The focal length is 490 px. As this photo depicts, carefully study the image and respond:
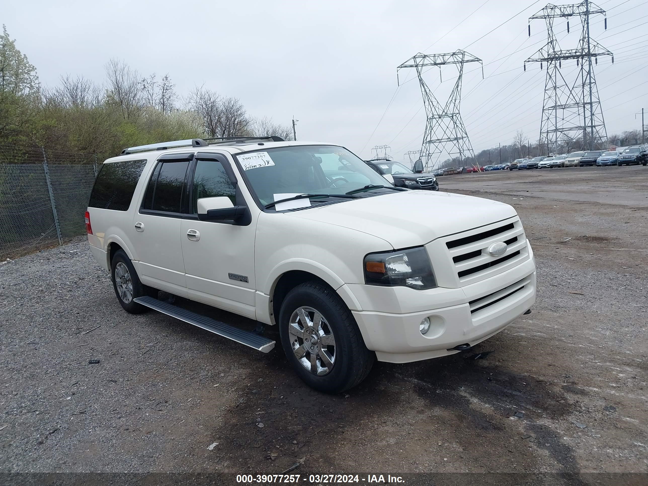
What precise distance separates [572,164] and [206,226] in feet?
187

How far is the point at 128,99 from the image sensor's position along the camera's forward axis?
112 ft

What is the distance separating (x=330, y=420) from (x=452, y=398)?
92cm

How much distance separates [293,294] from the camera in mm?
3826

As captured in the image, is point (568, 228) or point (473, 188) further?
point (473, 188)

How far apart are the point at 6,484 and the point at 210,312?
3099 mm

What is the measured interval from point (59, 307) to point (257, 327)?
164 inches

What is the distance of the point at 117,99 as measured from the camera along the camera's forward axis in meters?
33.0

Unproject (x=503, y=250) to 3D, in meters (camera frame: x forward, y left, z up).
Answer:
(3.71, -1.36, -0.06)

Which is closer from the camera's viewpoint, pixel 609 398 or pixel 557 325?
pixel 609 398

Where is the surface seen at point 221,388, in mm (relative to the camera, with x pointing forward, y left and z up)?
(4113, 855, -1220)

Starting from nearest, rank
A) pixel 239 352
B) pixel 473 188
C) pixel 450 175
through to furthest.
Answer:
pixel 239 352
pixel 473 188
pixel 450 175

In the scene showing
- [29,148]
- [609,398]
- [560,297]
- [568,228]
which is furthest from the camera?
[29,148]

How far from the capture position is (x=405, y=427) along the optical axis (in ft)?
10.8

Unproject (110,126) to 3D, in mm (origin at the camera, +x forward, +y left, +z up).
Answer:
(18828, 8183, 4456)

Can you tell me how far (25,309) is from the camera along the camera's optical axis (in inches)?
285

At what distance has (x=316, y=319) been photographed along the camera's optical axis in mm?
3691

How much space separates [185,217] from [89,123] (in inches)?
595

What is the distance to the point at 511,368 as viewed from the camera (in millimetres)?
4027

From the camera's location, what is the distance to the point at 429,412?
136 inches

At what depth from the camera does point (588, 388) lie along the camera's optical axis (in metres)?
3.64

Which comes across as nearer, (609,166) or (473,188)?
(473,188)

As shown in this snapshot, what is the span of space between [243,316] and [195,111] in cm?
3691
